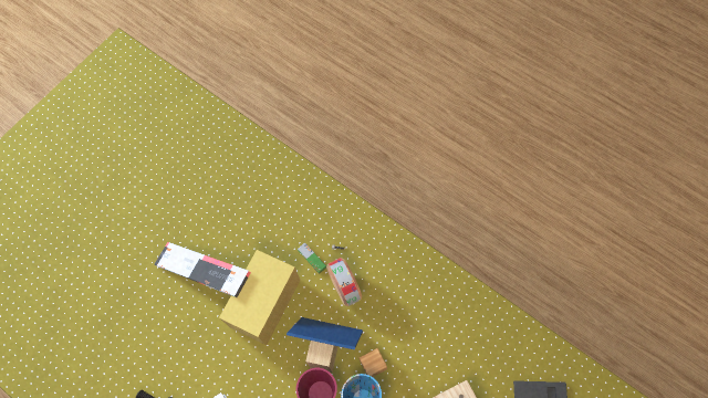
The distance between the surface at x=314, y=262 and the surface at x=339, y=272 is 10 centimeters.
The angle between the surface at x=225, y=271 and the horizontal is 25°.
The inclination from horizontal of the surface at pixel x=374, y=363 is 0°.
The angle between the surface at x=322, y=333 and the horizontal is 65°.
